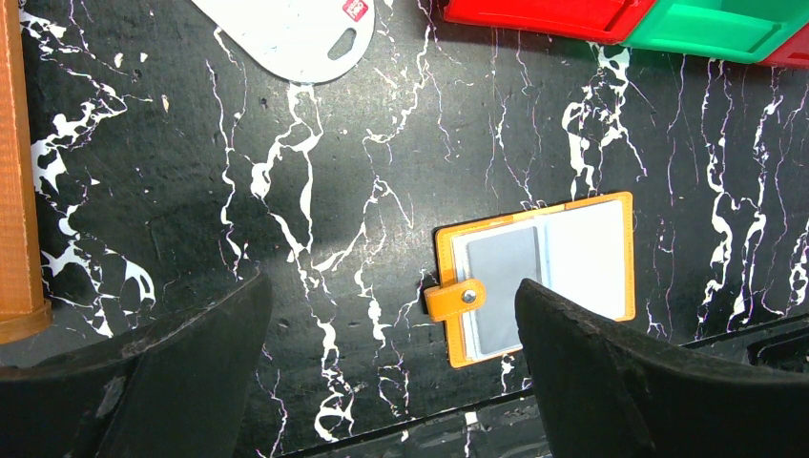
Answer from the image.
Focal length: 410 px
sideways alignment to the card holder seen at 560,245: 4.8 inches to the right
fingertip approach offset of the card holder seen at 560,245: 4.0 inches
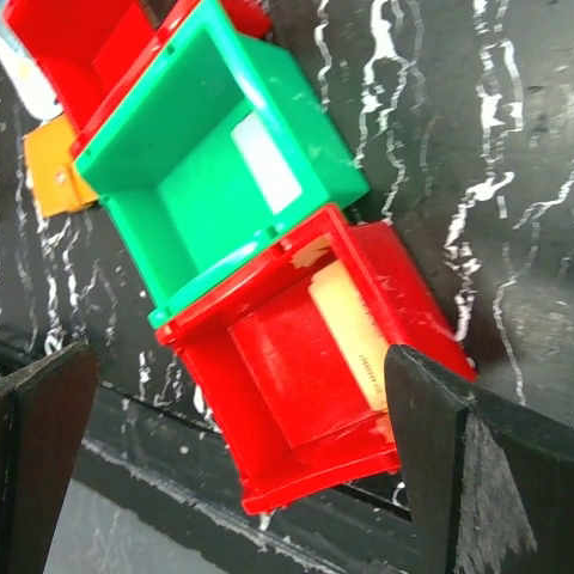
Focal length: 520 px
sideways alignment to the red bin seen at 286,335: 1.0 inches to the right
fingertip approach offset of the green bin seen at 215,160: 8.7 inches
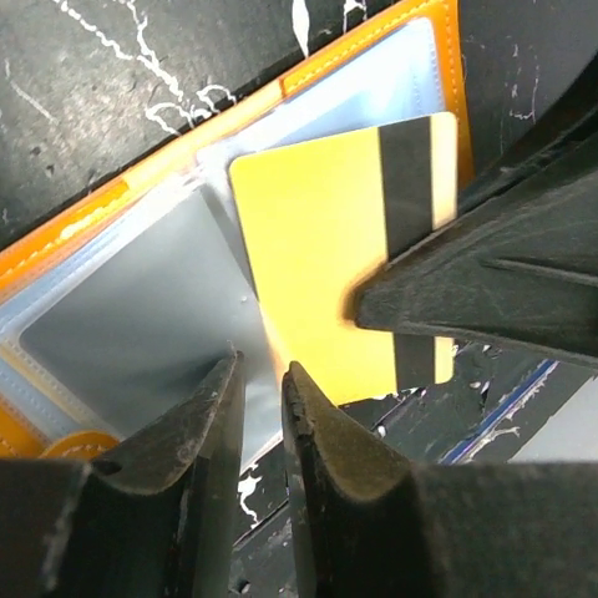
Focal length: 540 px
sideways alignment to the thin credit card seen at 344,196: 0.8 inches to the right
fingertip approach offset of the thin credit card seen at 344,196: 0.9 inches
